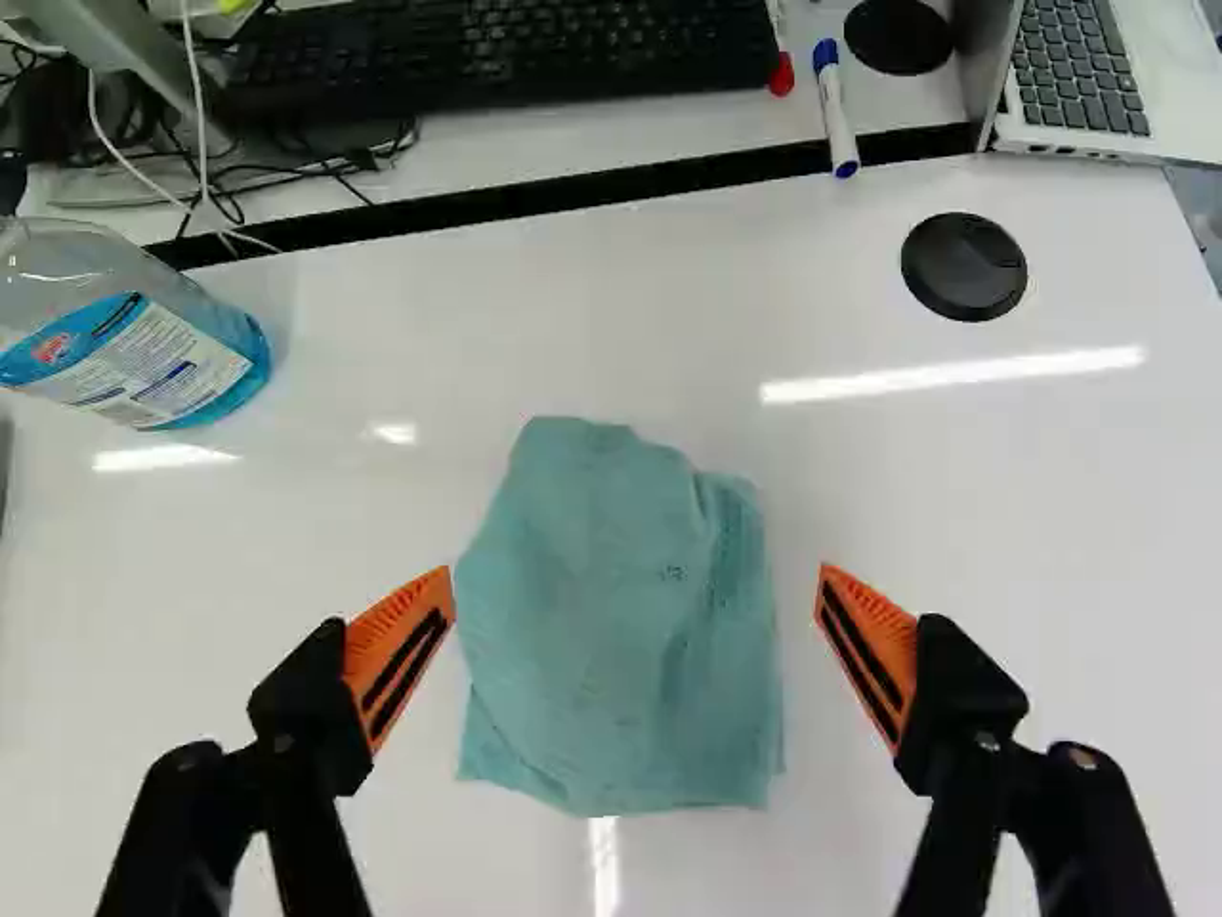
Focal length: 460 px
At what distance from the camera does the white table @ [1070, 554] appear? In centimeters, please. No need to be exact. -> around 29 centimeters
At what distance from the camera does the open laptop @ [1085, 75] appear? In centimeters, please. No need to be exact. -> around 34 centimeters
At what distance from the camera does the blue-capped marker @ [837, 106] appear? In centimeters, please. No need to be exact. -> around 34 centimeters
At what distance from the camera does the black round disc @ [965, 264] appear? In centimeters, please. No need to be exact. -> around 33 centimeters
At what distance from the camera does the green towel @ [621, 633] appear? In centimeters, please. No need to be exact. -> around 26 centimeters
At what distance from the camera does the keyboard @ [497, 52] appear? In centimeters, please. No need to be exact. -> around 35 centimeters
